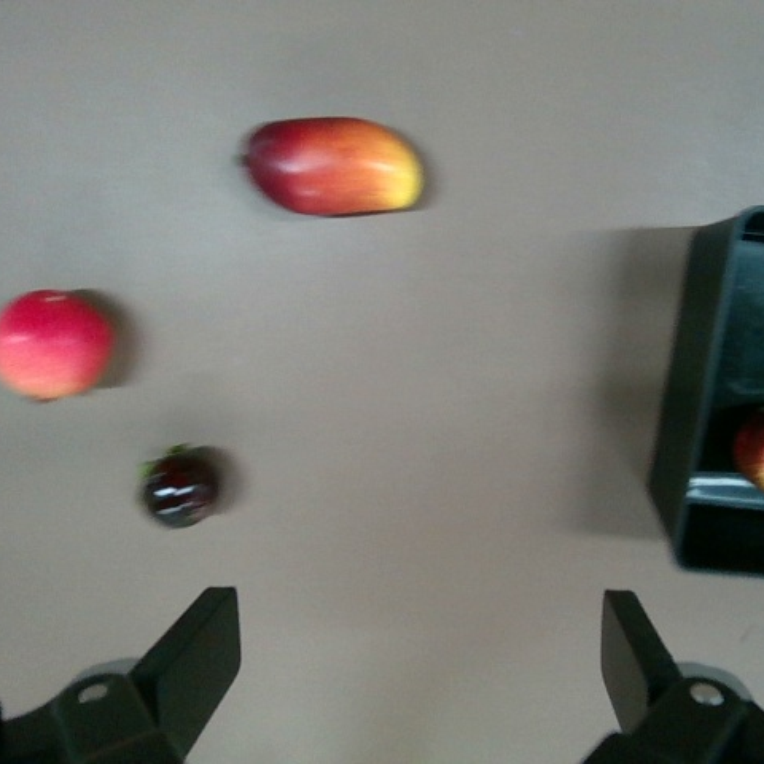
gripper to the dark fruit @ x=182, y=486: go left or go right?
Left

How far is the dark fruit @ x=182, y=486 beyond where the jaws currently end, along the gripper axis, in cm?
30.6 centimeters

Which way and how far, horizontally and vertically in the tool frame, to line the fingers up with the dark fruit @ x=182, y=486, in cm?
Left by 20.3 centimeters and down by 4.0 centimeters

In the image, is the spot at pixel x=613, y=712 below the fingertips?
Yes

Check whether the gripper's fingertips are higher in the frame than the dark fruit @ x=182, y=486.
No

